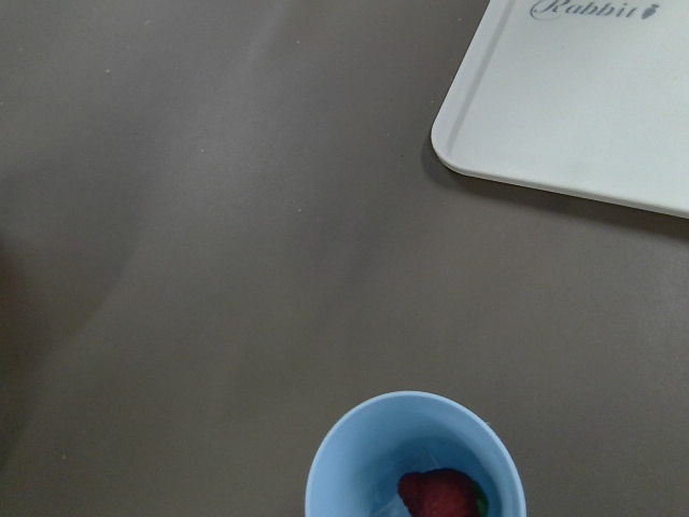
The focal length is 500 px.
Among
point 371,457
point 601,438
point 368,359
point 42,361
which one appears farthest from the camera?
point 42,361

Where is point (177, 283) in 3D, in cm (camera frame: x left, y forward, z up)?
(11.8, 35.0, -1.9)

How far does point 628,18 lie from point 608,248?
19.3cm

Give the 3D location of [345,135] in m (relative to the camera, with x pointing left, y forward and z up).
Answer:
(0.001, 0.376, 0.092)

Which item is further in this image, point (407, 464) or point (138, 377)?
point (138, 377)

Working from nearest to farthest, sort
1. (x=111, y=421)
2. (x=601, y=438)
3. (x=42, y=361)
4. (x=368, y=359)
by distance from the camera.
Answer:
1. (x=601, y=438)
2. (x=368, y=359)
3. (x=111, y=421)
4. (x=42, y=361)

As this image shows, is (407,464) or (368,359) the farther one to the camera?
(368,359)

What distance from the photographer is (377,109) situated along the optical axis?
381mm

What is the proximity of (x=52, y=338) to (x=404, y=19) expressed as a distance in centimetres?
37.2

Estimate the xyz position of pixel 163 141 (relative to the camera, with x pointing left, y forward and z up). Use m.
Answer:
(0.156, 0.424, 0.098)

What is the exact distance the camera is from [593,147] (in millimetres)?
317

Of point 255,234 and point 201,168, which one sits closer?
point 255,234

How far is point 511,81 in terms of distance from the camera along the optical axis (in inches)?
14.15

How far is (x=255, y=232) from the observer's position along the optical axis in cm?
35.4

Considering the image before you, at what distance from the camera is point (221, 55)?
46.1cm

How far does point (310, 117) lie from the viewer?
15.52 inches

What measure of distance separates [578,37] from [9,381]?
476mm

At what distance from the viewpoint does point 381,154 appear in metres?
0.359

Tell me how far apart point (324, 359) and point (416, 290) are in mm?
69

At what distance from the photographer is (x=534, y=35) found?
0.376 m

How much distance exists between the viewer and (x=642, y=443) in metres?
0.236

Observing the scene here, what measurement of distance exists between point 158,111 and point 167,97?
0.017m

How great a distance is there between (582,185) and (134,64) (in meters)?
0.426
